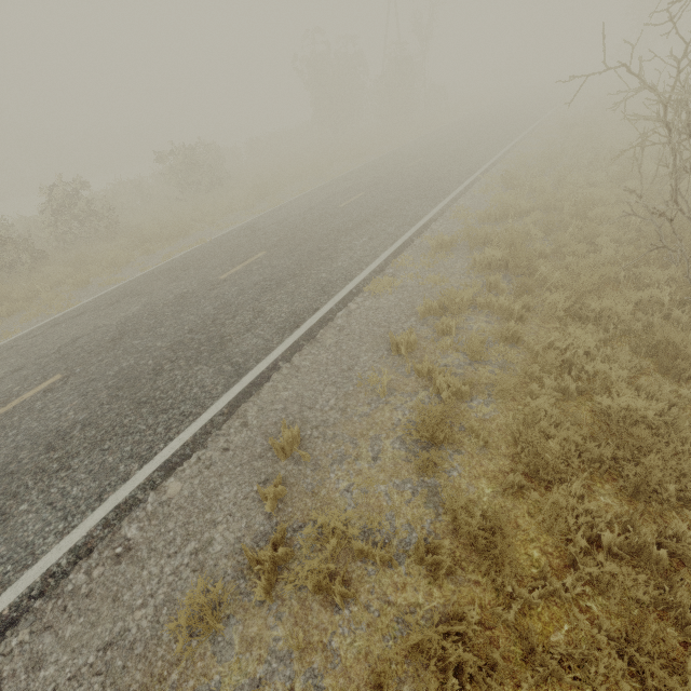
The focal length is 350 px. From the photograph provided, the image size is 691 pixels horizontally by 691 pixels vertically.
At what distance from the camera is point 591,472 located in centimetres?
393

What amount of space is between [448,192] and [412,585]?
40.5 ft

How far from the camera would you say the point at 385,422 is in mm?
4809

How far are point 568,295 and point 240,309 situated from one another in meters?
6.44

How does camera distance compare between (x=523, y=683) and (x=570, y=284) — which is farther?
(x=570, y=284)

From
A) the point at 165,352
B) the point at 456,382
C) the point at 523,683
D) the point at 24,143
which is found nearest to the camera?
the point at 523,683

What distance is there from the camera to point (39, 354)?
7527 mm

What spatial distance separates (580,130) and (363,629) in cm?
2060

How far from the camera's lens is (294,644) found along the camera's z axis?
3.03m

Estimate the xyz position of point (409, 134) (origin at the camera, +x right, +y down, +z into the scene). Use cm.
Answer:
(498, -1636, 2678)

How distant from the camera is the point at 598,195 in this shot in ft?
30.3

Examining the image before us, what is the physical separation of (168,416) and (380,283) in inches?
197

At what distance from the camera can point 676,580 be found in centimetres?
289

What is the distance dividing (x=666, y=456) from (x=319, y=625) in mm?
3704

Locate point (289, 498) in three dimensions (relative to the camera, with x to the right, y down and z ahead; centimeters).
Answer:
(-67, 183, 414)

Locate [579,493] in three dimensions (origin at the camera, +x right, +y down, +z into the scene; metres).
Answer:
(2.30, 1.46, 3.40)

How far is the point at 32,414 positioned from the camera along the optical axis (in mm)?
5836

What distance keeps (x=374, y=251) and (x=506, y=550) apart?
7.60 meters

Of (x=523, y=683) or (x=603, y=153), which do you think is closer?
(x=523, y=683)

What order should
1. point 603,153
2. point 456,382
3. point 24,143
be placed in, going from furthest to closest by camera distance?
1. point 24,143
2. point 603,153
3. point 456,382

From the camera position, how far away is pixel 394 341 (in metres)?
5.81

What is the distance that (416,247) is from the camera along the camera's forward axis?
936 cm

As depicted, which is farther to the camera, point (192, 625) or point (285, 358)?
point (285, 358)
